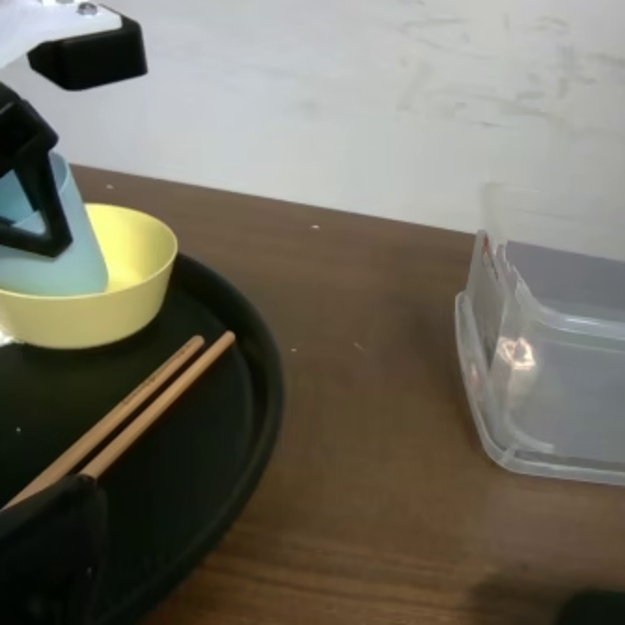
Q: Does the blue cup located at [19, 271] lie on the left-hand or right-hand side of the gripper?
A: left
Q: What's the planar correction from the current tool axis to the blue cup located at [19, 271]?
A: 7.9 inches left, 2.2 inches down
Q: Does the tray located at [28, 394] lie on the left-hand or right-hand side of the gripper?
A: left
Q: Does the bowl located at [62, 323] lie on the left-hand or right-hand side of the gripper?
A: left
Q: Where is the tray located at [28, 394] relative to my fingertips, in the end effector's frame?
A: 7.7 inches left, 4.6 inches down, 7.8 inches forward
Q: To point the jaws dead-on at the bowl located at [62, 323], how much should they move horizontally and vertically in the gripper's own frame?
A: 7.3 inches left, 3.4 inches down
